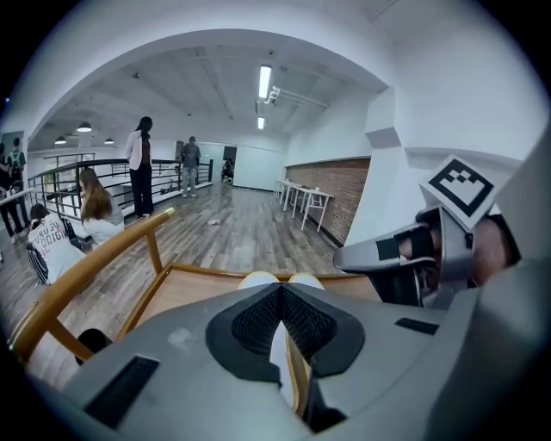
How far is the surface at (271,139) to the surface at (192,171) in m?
3.61m

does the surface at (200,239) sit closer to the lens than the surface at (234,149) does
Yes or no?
yes

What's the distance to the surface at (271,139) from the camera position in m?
5.06m

